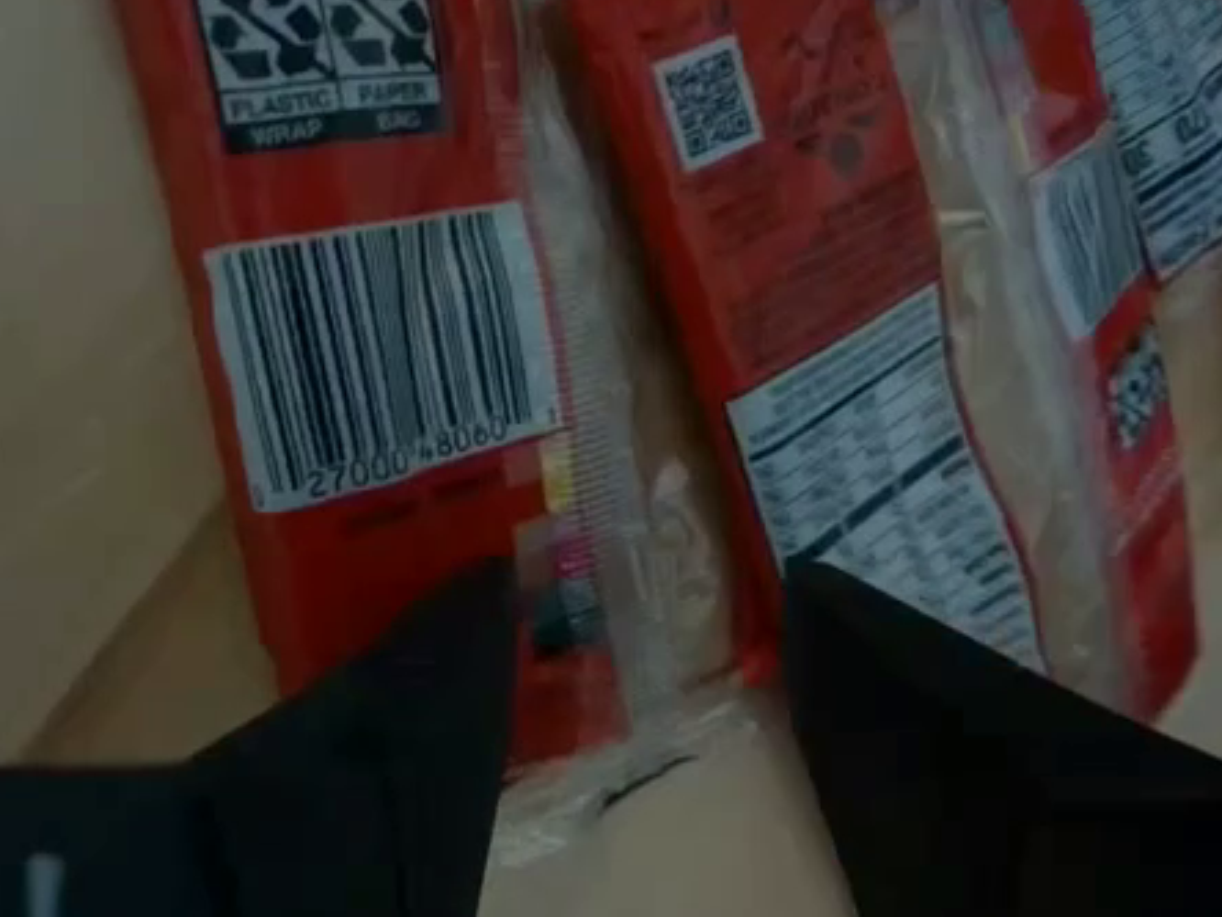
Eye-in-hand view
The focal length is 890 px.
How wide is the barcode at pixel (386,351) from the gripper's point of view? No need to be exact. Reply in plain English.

The real-world width of the barcode at pixel (386,351) is close to 4 cm.

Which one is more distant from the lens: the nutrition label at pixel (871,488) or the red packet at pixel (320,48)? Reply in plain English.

Comparing the red packet at pixel (320,48) and the nutrition label at pixel (871,488), the more distant object is the nutrition label.

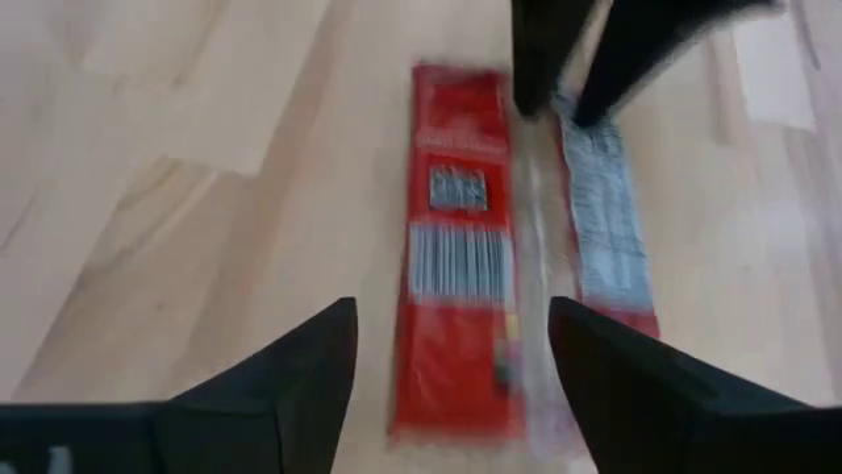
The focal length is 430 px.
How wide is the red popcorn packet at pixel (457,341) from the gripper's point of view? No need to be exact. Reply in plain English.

The real-world width of the red popcorn packet at pixel (457,341) is close to 4 cm.

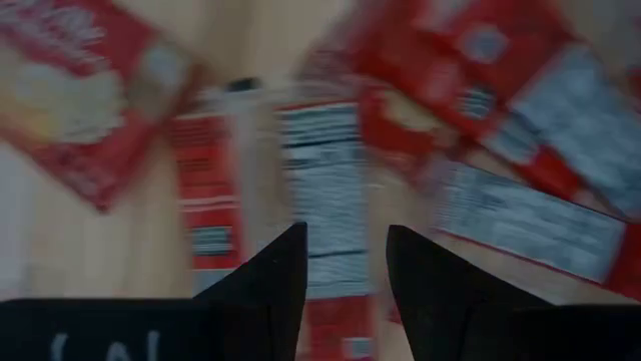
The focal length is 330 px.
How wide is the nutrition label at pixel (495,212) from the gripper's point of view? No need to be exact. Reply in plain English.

The real-world width of the nutrition label at pixel (495,212) is close to 4 cm.

